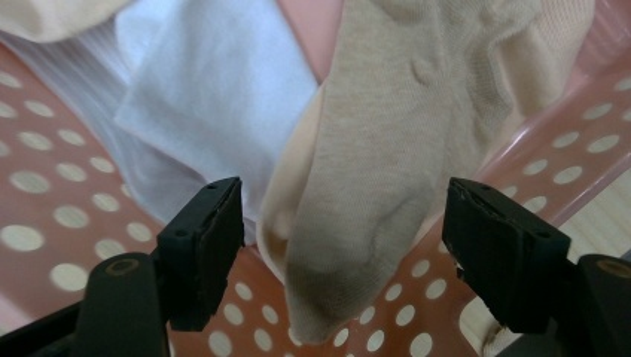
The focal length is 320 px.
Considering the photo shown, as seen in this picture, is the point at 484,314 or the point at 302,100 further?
the point at 484,314

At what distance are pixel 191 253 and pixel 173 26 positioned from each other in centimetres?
8.2

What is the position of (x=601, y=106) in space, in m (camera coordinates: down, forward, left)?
(-0.027, 0.122, -0.109)

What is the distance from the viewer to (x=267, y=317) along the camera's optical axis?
133mm

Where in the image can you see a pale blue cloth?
(216,89)

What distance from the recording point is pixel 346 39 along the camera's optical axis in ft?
0.426

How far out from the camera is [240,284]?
136 mm

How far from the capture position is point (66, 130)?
0.403 ft

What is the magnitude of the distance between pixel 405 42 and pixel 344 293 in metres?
0.097

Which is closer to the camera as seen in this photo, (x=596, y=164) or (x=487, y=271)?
(x=487, y=271)

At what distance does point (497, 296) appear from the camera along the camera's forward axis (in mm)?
73

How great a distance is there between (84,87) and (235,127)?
6.7 cm

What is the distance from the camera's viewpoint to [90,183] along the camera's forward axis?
0.368ft

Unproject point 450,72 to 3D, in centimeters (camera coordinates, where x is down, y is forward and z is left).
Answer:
(-4.0, 12.3, -5.2)

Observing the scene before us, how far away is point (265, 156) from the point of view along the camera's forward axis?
0.430 ft

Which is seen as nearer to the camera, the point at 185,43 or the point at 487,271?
the point at 487,271

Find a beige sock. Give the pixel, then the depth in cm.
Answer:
(387, 149), 10.7 cm

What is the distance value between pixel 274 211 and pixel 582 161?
0.106 meters

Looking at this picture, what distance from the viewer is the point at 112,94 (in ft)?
0.442
